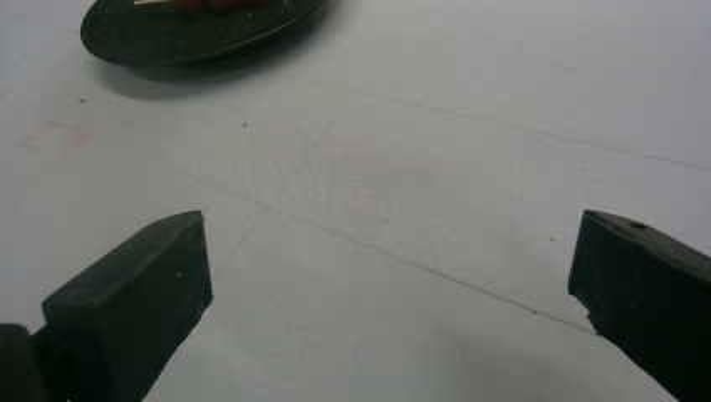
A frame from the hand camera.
So how far away from us is the spot at pixel (185, 270) in this picture? Use millimetres.
Answer: 76mm
Give me the depth of the spot at pixel (468, 170). Use millimetres.
Answer: 176mm
What's the camera depth reading for the spot at pixel (567, 29)? Use millimetres.
Answer: 231mm
